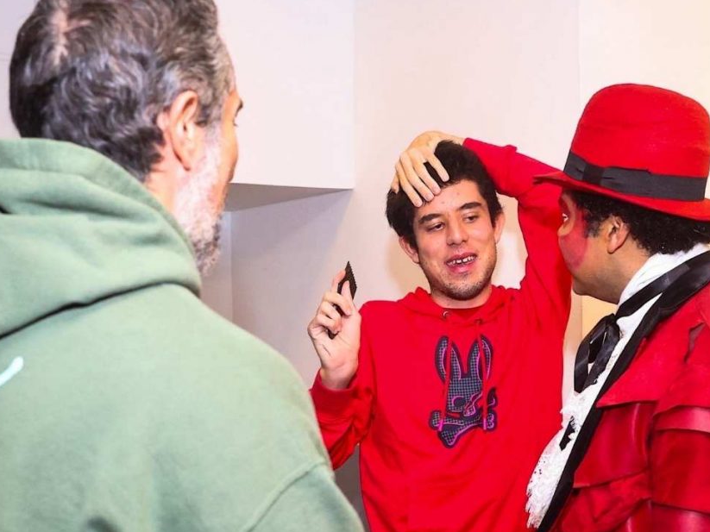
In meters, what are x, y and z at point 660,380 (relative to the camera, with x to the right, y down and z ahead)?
(0.40, 0.15, 1.02)

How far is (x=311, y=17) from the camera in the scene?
221 cm

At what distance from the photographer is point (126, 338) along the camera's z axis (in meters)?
0.60

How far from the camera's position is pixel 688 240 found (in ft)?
3.78

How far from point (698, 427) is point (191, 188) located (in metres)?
0.65

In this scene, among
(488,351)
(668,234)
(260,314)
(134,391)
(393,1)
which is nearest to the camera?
(134,391)

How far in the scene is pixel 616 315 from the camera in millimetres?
1201

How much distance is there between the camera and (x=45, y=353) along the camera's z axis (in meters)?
0.61

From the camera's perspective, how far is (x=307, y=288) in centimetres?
252

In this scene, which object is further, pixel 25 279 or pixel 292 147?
pixel 292 147

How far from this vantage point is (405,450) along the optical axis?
1.53 metres

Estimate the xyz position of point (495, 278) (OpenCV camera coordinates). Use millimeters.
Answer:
(329, 28, 1850)

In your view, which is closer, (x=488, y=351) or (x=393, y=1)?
(x=488, y=351)

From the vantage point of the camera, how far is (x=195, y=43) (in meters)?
0.72

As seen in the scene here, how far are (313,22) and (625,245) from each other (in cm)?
132

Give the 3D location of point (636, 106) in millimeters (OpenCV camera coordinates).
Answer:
(416, -236, 1167)

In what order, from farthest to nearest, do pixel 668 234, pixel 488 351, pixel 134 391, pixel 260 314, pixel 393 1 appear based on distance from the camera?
pixel 260 314 → pixel 393 1 → pixel 488 351 → pixel 668 234 → pixel 134 391

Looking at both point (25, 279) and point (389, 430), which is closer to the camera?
point (25, 279)

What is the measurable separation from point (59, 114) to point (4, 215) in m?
0.10

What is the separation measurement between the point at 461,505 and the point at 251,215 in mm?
1601

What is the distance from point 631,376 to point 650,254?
0.22 metres

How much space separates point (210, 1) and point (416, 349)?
1.00m

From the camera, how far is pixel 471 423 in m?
1.51
